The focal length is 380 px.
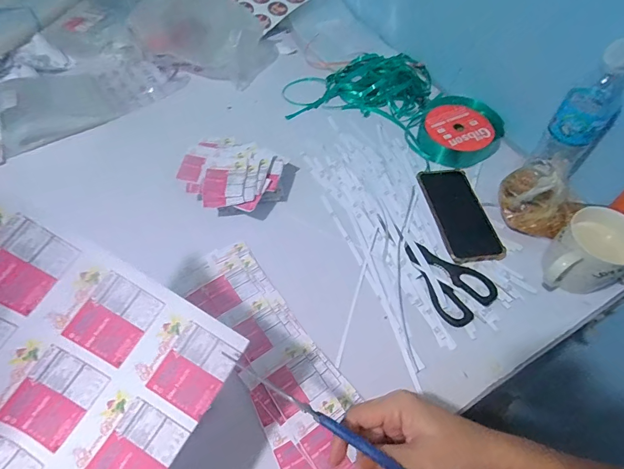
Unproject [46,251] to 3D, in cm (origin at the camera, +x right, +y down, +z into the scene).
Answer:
(-19.9, 1.3, 28.3)

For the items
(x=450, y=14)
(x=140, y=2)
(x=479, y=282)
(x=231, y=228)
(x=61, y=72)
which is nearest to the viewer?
(x=479, y=282)

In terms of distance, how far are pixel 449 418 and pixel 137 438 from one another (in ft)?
0.80

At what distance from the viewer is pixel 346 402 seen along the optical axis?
42.4 cm

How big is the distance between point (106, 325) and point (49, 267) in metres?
0.06

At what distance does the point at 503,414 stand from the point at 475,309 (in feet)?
2.25

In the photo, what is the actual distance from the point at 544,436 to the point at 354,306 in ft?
2.51

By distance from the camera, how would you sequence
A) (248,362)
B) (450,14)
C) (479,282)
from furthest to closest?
(450,14), (479,282), (248,362)

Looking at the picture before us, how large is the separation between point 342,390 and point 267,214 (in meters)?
0.27

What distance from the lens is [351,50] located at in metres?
0.83

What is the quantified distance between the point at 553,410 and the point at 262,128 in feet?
2.94

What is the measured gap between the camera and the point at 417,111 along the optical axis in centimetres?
70.0

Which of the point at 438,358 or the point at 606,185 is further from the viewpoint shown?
the point at 606,185

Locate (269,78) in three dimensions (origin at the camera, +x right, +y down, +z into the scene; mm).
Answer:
(-87, -319, 776)

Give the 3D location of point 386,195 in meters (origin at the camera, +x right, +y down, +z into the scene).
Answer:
(0.117, -0.062, 0.595)

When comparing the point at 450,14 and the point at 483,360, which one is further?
the point at 450,14

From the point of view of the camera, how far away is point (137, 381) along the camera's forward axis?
0.29 meters

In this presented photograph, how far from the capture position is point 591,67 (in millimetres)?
486

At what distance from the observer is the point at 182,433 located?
0.919 feet

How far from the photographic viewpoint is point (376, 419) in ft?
1.04

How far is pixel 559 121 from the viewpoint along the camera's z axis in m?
0.52

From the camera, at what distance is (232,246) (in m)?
0.55

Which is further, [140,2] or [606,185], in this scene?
[140,2]
